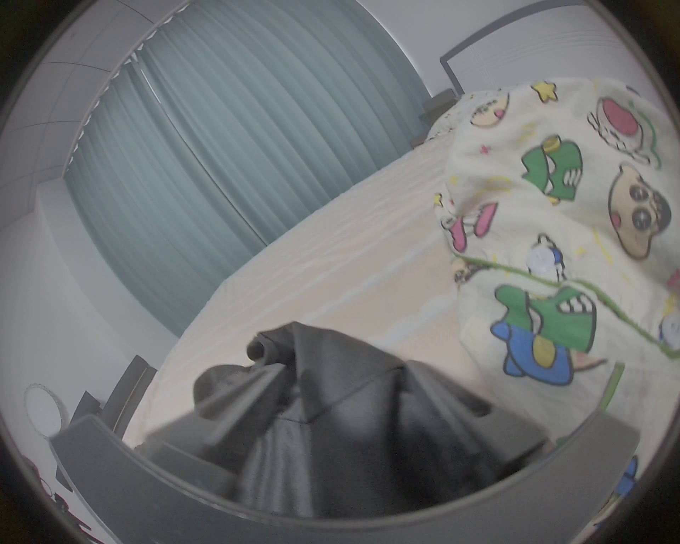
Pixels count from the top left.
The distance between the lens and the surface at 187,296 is 145.8 centimeters.
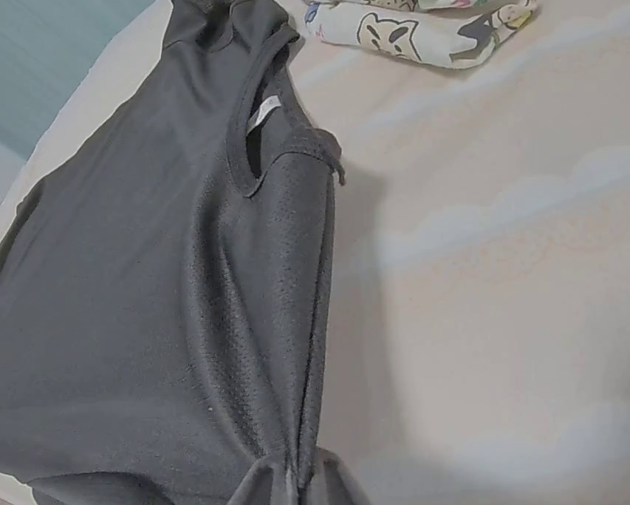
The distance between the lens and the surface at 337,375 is 12.4 centimeters.
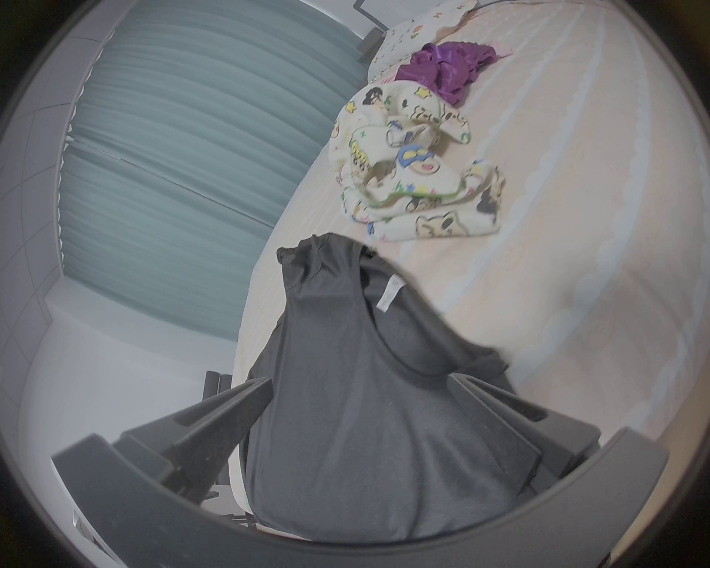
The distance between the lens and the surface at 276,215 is 149.7 centimeters.
